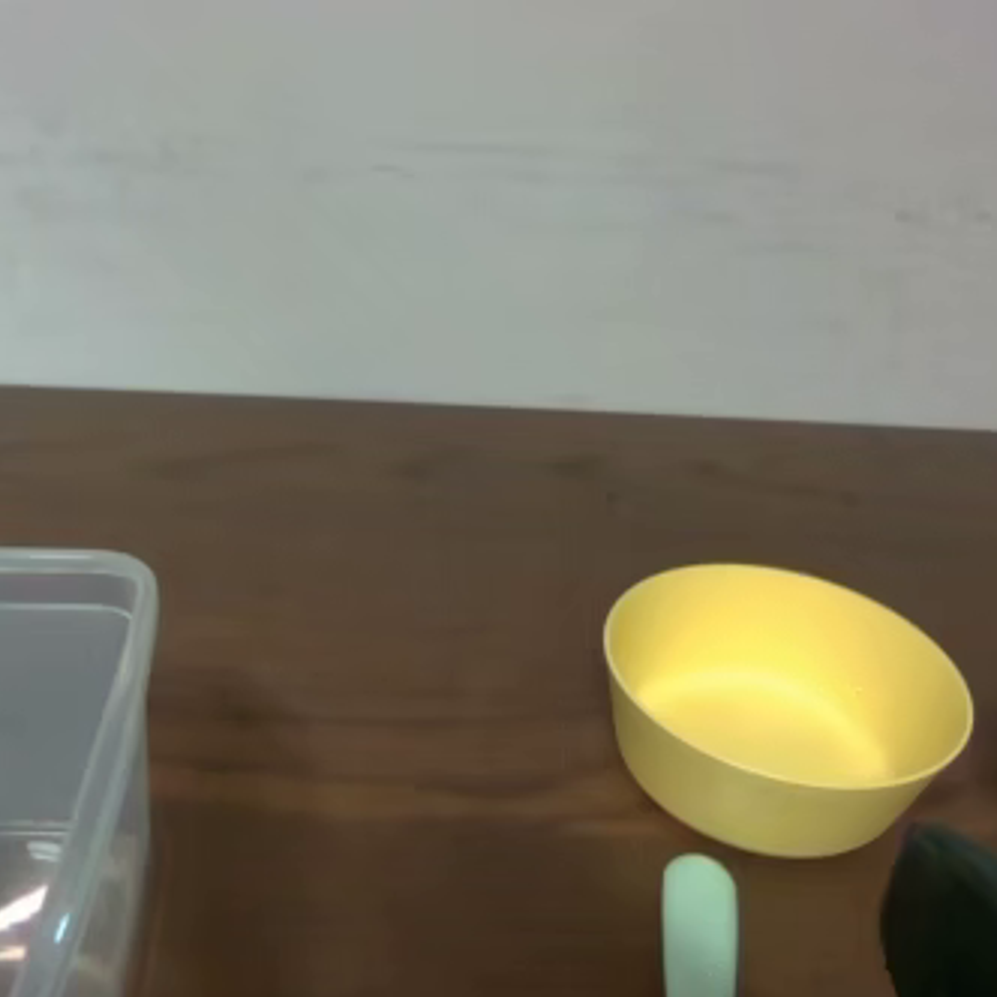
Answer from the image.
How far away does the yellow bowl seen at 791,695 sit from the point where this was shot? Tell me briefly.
That's 38.3 cm.
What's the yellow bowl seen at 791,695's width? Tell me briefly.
I'd estimate 11.3 cm.
